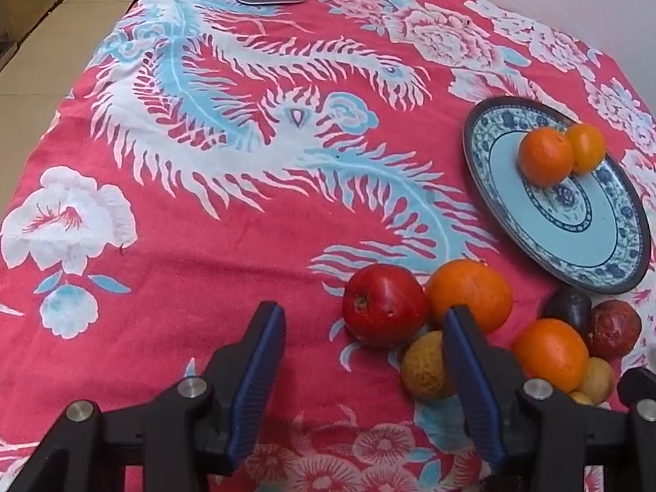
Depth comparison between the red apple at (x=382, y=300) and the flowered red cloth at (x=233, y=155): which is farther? the flowered red cloth
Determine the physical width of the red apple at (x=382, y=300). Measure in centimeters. roughly 2.9 centimeters
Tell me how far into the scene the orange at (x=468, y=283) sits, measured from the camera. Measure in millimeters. roughly 136 millimeters
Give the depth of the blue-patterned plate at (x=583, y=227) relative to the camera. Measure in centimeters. roughly 21.2 centimeters
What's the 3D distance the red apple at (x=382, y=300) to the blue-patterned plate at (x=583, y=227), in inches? roughly 6.1 inches
